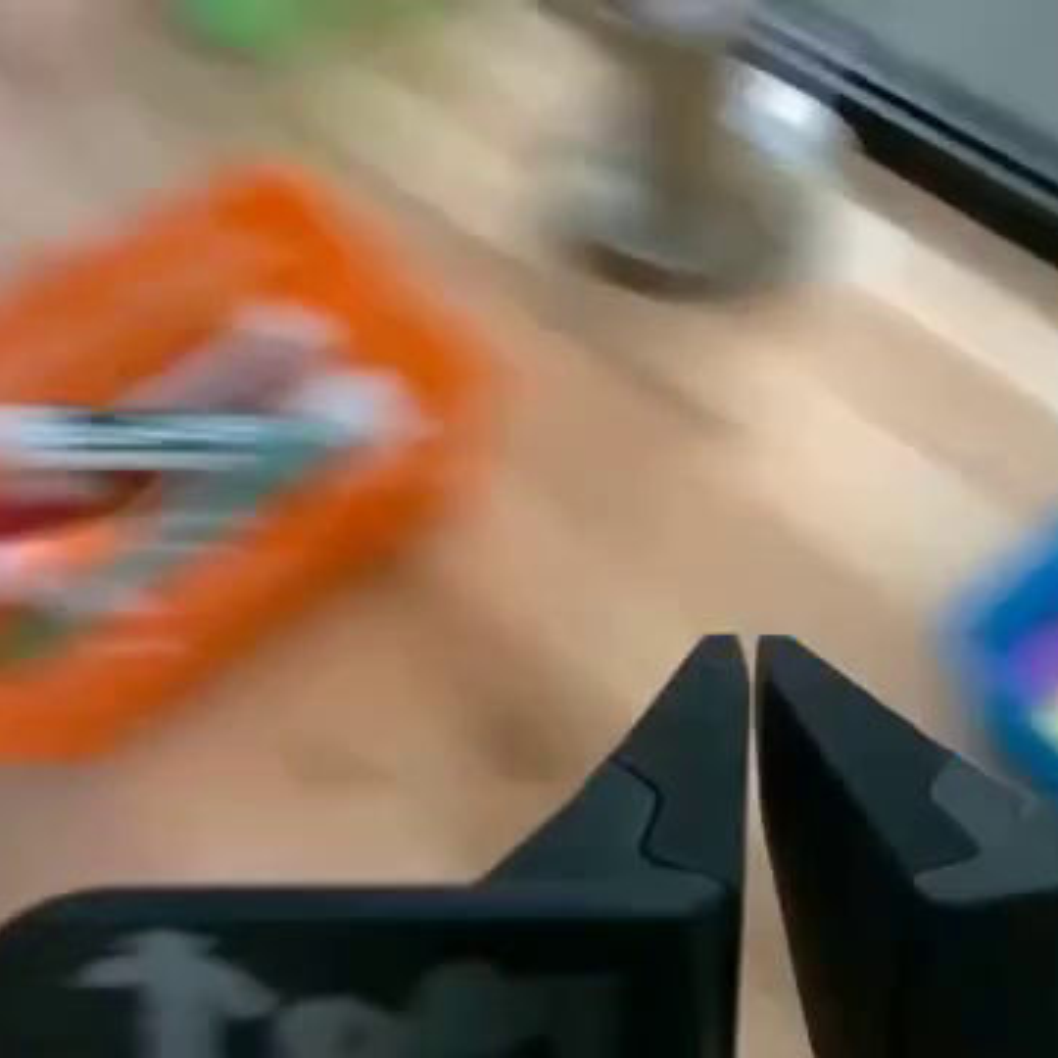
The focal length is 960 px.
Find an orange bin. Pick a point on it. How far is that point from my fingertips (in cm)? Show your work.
Where the fingertips would meet: at (767, 684), depth ~ 10.9 cm
Orange bin: at (121, 307), depth ~ 27.2 cm
Ahead = object depth - fingertip depth = 27.2 - 10.9 = 16.3 cm
Right of the fingertips ~ -16.9 cm
Down from the fingertips ~ -8.0 cm
Distance = sqrt(ahead**2 + right**2 + down**2) = sqrt(16.3**2 + (-16.9)**2 + (-8.0)**2) = 24.8 cm
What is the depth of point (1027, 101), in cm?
35.7
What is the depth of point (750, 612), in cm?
26.8
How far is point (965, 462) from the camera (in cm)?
29.1
